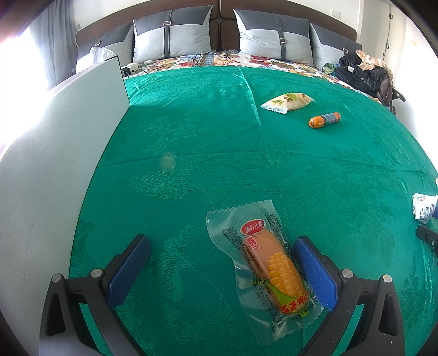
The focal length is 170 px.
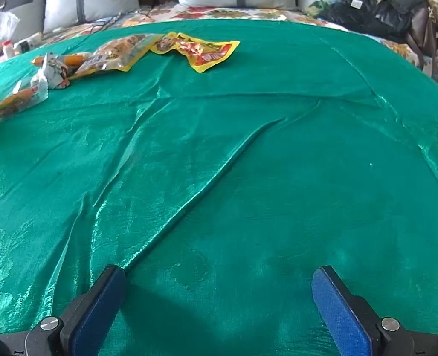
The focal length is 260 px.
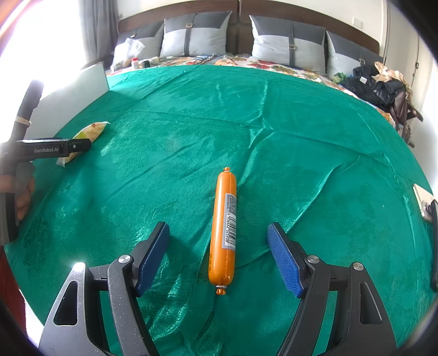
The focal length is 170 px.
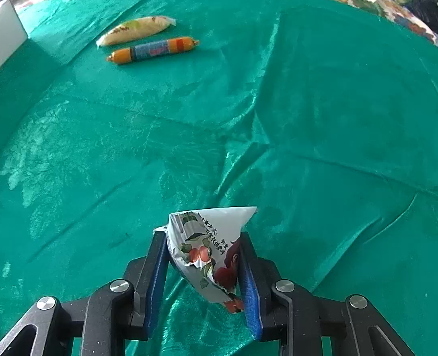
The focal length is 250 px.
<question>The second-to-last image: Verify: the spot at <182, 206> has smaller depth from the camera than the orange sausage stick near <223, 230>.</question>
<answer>nope</answer>
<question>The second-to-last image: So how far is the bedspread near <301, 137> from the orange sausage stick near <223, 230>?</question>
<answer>16.7 cm</answer>
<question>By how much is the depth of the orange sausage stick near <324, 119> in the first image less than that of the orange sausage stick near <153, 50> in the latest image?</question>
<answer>3.8 cm</answer>
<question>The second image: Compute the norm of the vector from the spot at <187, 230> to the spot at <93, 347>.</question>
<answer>7.5 cm</answer>
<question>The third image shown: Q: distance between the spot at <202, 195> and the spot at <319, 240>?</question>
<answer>10.6 cm</answer>
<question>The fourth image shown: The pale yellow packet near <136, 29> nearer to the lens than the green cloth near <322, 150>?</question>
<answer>nope</answer>
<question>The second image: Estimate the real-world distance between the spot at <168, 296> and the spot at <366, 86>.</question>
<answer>29.6 cm</answer>
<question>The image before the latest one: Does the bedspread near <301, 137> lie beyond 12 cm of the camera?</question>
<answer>yep</answer>
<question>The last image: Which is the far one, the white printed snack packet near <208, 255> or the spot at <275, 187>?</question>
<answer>the spot at <275, 187></answer>
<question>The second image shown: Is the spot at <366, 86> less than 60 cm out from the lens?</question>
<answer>yep</answer>
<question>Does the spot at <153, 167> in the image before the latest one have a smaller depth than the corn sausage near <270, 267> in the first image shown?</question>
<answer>nope</answer>
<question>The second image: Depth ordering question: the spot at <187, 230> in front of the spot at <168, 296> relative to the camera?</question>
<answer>nope</answer>
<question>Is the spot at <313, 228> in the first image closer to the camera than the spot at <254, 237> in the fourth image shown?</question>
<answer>yep</answer>
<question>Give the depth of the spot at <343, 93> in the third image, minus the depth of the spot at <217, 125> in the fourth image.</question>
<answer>19.1 cm</answer>
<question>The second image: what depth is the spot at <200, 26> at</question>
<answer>43.6 cm</answer>
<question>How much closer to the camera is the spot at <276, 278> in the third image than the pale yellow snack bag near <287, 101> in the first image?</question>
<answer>11.5 cm</answer>
